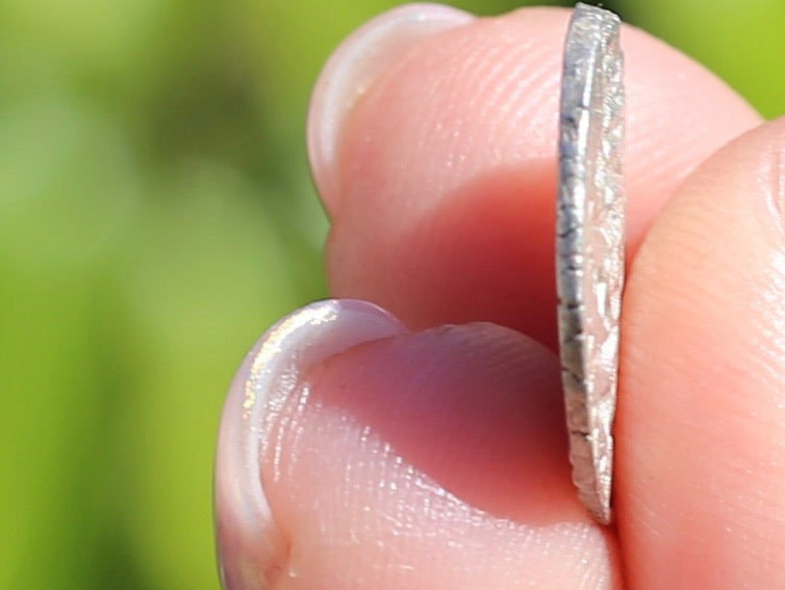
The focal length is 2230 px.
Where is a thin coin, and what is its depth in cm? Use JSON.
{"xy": [591, 244], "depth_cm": 8.0}
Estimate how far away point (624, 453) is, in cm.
8.4
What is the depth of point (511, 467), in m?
0.084
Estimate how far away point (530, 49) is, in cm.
9.6
